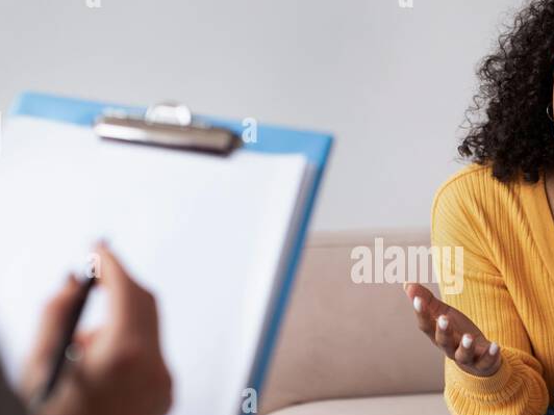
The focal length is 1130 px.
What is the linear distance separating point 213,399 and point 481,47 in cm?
247

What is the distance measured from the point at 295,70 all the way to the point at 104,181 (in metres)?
2.26

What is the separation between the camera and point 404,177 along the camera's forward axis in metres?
2.74

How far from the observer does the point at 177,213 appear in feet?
1.35

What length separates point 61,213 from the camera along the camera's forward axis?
16.7 inches

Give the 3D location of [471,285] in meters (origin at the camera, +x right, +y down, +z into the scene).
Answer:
(0.27, 0.11, 1.53)

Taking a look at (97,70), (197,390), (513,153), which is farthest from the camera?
(97,70)

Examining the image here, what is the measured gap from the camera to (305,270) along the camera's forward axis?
1.93 metres

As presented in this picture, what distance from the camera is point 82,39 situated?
259 centimetres

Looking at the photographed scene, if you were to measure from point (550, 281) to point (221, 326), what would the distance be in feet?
3.99

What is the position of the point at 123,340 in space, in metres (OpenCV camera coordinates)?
(-0.05, 0.04, 0.36)

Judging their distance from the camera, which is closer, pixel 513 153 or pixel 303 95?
pixel 513 153

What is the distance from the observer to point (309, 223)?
1.29ft

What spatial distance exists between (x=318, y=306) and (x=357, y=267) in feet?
0.32

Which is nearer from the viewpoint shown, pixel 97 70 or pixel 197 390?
pixel 197 390

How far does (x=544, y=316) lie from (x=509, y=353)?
3.5 inches

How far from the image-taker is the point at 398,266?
78.0 inches

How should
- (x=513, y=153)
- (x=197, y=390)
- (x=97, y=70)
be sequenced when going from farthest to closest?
(x=97, y=70) > (x=513, y=153) > (x=197, y=390)

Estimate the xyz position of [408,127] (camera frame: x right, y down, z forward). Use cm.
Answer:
(32, -19, 274)

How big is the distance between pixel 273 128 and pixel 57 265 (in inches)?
3.5

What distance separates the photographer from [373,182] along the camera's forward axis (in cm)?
272

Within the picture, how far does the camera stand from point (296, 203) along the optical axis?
396mm

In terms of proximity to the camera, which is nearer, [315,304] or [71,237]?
[71,237]
